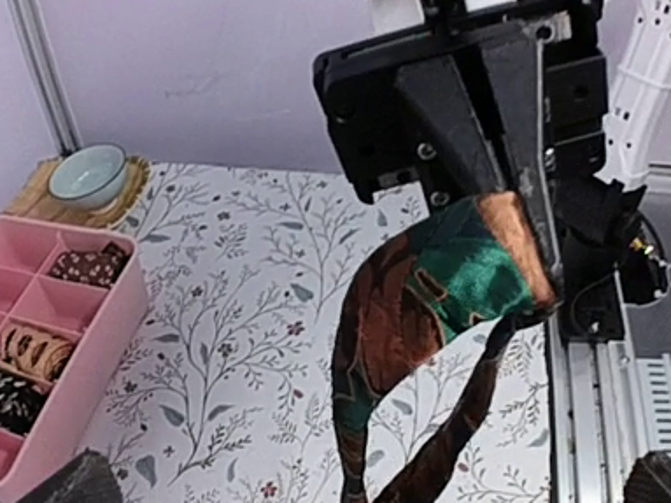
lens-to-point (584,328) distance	56.9 cm
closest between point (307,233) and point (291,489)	point (291,489)
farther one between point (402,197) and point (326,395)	point (402,197)
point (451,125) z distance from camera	16.4 cm
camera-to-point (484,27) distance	18.7 cm
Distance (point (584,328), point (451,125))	47.5 cm
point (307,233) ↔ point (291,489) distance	32.2 cm
